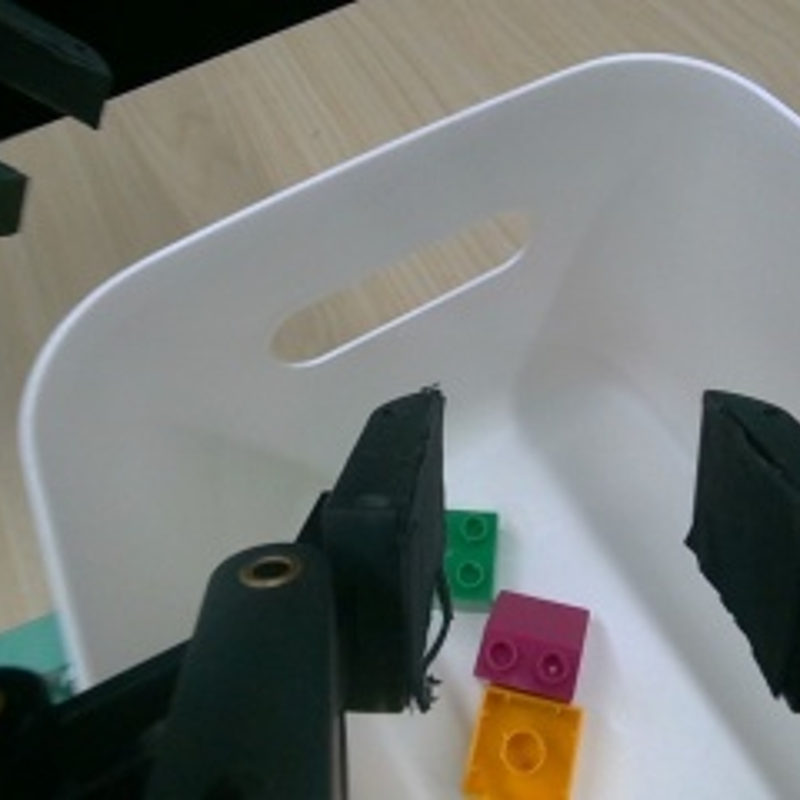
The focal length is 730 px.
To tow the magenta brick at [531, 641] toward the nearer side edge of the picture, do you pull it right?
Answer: yes
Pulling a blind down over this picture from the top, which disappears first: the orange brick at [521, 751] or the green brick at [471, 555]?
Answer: the green brick
